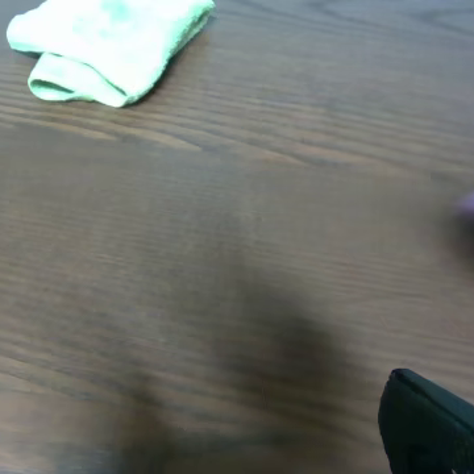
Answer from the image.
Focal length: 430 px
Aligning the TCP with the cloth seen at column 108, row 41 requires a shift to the left.
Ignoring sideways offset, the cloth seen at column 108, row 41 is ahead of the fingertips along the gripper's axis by 29.8cm.
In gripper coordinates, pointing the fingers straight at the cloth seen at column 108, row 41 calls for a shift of 5.7cm left and 6.3cm up.
